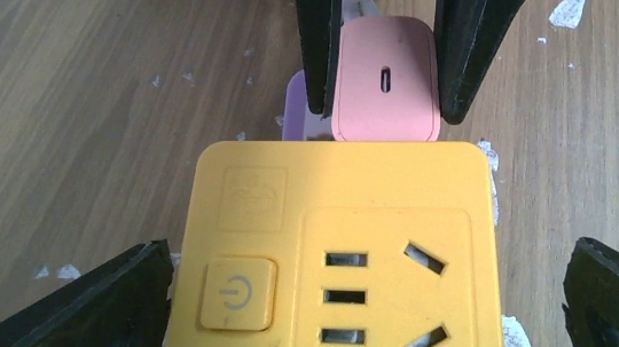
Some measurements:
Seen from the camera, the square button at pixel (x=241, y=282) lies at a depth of 8 centimeters.
